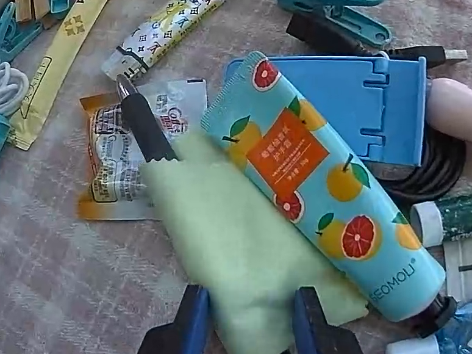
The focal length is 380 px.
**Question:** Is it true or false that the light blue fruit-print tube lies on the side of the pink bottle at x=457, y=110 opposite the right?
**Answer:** true

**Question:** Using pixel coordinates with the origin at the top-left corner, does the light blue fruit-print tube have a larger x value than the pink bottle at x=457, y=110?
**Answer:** no

